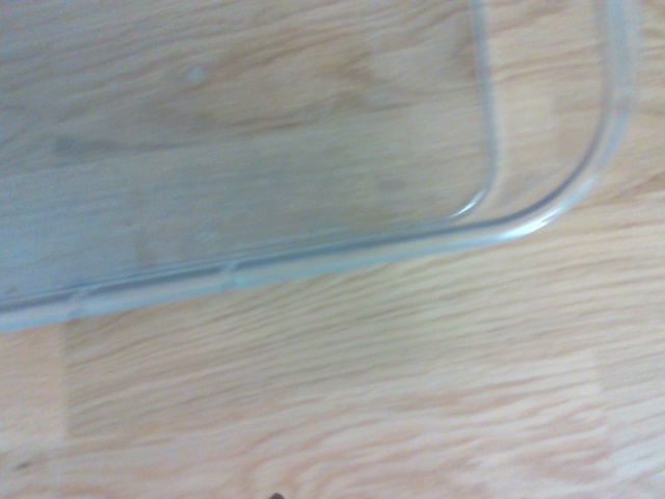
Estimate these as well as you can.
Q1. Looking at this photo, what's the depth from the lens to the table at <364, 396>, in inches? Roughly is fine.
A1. 10 inches.

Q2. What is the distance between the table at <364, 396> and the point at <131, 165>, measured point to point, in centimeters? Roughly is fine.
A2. 13 centimeters.

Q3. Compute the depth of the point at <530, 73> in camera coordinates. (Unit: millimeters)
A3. 264 millimeters.

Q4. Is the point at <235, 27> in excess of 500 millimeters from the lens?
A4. No.

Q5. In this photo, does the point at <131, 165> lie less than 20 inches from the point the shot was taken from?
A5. Yes.

